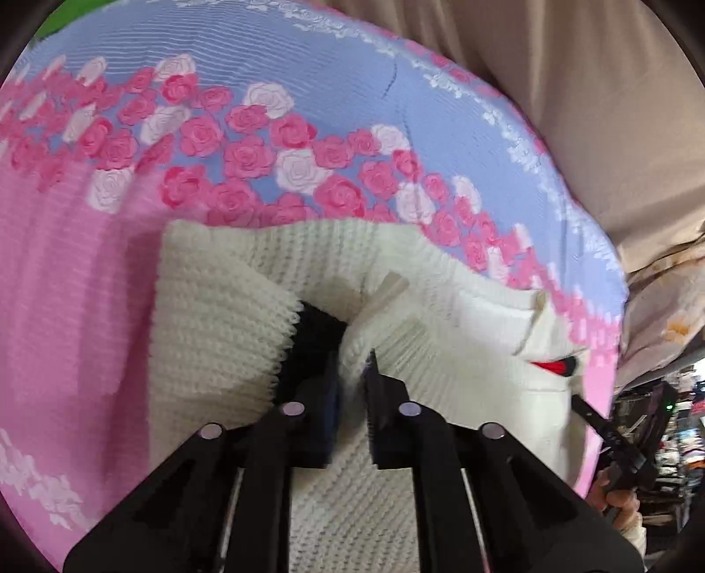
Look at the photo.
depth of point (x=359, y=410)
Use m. about 0.103 m
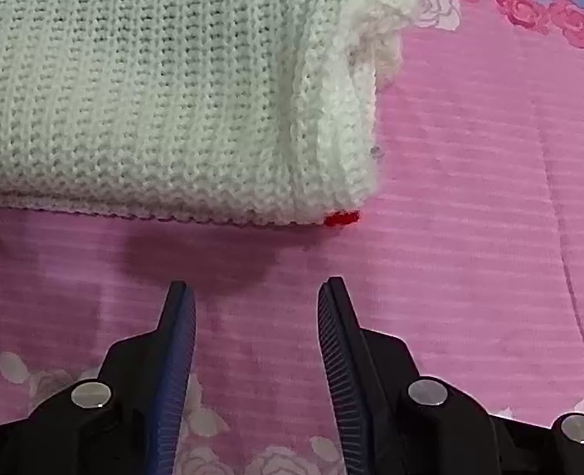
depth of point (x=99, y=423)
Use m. about 0.076 m
